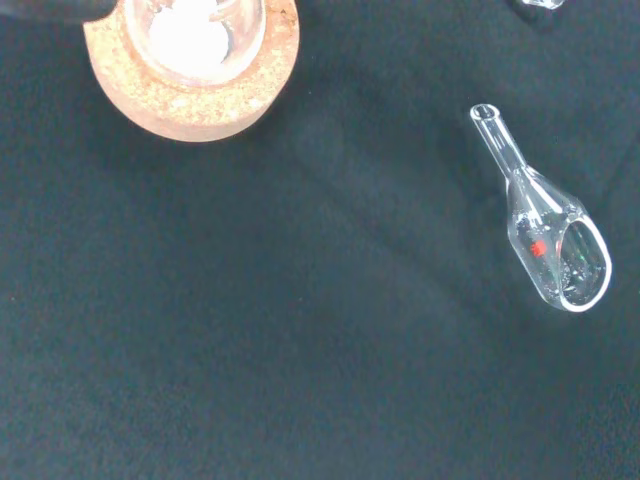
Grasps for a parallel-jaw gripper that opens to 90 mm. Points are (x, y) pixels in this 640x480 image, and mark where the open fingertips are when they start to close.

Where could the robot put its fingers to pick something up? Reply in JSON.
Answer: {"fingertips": [[493, 226], [565, 186]]}

